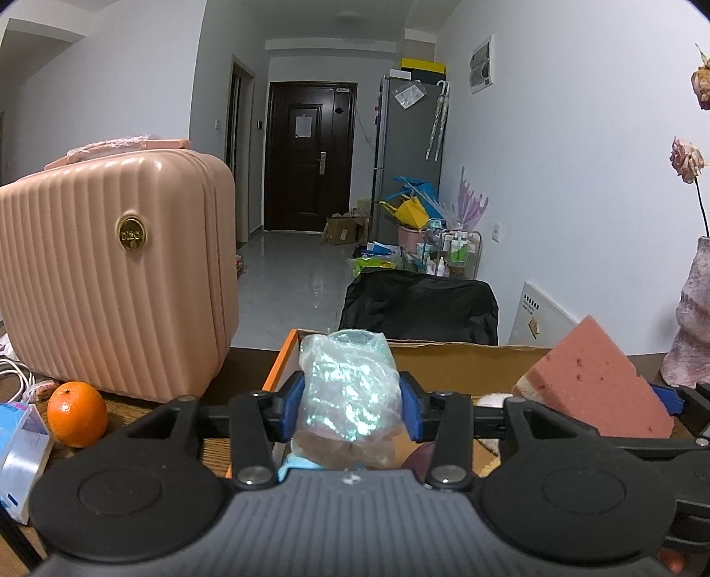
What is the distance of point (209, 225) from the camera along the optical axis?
0.833 ft

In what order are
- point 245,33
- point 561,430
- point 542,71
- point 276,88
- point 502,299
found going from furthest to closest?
point 276,88 → point 245,33 → point 502,299 → point 542,71 → point 561,430

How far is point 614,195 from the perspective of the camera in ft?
2.385

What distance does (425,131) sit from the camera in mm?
2478

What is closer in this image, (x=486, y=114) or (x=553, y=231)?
(x=553, y=231)

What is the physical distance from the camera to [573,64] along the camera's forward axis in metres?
0.779

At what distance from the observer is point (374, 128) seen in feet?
13.271

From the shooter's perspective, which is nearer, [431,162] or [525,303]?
[525,303]

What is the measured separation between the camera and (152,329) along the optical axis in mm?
234

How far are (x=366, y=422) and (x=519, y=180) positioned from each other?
5.062 feet

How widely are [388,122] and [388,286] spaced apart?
77.82 inches

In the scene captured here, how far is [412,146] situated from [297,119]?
2207 mm

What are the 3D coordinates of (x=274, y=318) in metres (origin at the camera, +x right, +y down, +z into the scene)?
(-0.520, 0.138, 2.131)

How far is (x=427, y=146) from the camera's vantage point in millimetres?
2532

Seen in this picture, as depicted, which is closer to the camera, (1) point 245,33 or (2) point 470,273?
(2) point 470,273

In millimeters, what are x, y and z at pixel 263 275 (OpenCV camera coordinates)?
(-785, -188, 2837)

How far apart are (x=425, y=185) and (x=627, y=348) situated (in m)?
1.855

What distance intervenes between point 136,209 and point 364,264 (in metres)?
2.342

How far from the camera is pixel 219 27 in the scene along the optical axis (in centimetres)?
193.9

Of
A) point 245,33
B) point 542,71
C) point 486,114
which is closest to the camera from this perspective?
point 542,71

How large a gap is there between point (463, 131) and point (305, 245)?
7.632ft

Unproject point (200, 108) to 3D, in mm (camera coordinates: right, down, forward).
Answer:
(-1193, -1467, 2085)

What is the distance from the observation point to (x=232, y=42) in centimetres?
229.0
